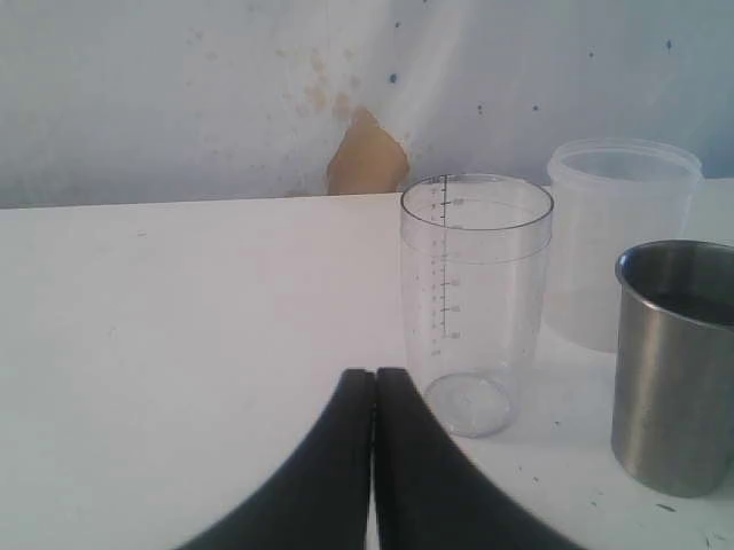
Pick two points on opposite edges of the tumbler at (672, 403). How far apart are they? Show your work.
Real span: about 14.2 cm
Edge pixels: (672, 240), (672, 495)
Span in the image = 495 - 240 = 255 px
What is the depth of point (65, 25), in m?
0.632
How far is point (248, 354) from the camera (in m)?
0.422
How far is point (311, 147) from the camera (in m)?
0.711
